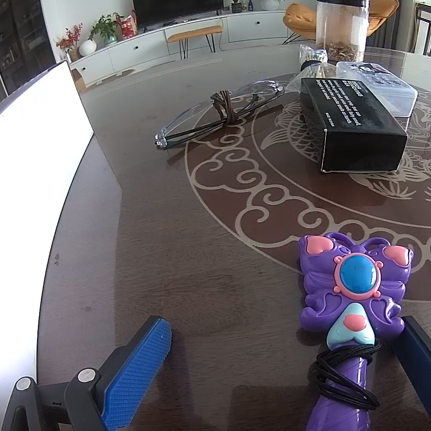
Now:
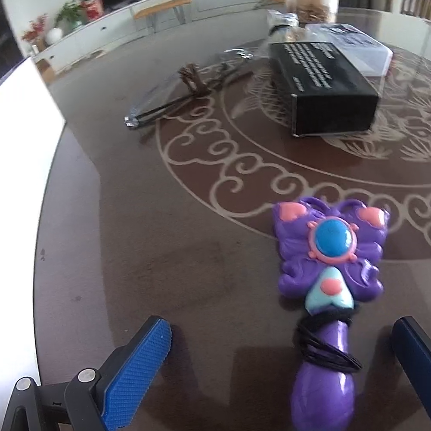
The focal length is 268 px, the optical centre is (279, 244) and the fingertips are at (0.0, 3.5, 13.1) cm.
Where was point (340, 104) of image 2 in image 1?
[369, 143]
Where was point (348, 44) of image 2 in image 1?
[377, 83]
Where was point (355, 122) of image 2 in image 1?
[382, 161]
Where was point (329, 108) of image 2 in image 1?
[358, 146]
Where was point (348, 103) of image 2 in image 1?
[377, 142]
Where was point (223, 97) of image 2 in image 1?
[253, 127]
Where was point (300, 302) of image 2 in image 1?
[321, 336]
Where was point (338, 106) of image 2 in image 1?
[367, 145]
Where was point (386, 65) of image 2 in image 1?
[412, 106]
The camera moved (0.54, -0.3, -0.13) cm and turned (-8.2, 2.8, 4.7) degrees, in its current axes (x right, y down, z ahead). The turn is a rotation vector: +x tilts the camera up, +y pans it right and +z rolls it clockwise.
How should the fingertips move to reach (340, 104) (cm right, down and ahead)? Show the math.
In image 1: (369, 143)
Lens distortion: too large to triangulate
Depth ≈ 14.2 cm
Right of the camera ≈ 3.6 cm
Down from the camera ≈ -8.4 cm
Offset = (right, down, depth) - fingertips = (3.6, -8.4, 14.2) - (0.0, 3.5, 13.1) = (3.6, -11.9, 1.1) cm
Would the fingertips close on that exact spot? no
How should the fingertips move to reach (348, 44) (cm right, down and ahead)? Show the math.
In image 1: (377, 83)
Lens distortion: too large to triangulate
Depth ≈ 17.5 cm
Right of the camera ≈ 5.9 cm
Down from the camera ≈ -17.0 cm
Offset = (right, down, depth) - fingertips = (5.9, -17.0, 17.5) - (0.0, 3.5, 13.1) = (5.9, -20.5, 4.4) cm
Would the fingertips close on that exact spot? no
